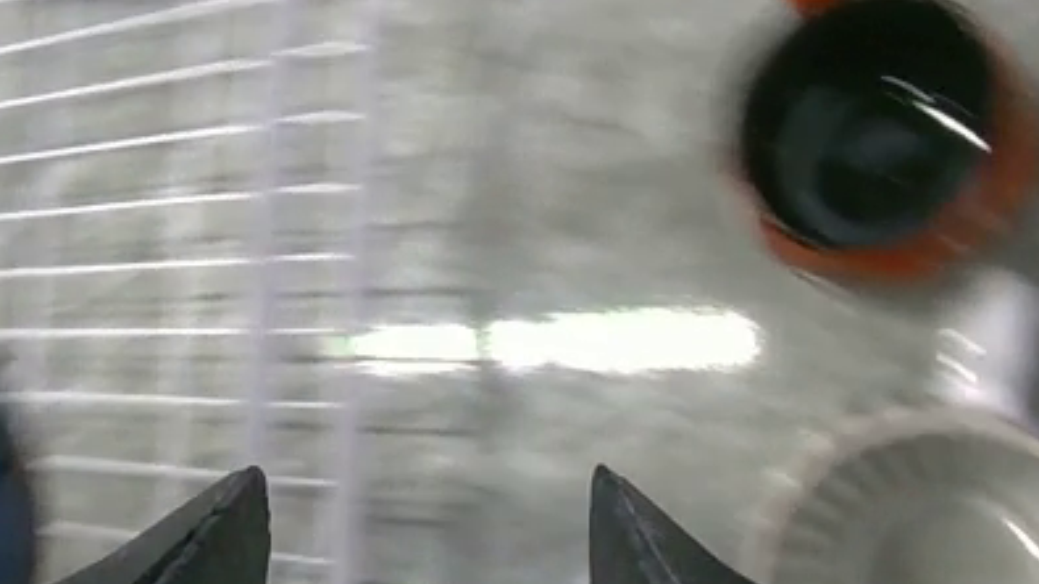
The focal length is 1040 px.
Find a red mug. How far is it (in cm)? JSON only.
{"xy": [887, 132], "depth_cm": 31.0}
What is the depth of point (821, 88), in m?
0.307
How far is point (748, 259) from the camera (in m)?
0.340
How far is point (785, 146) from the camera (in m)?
0.307
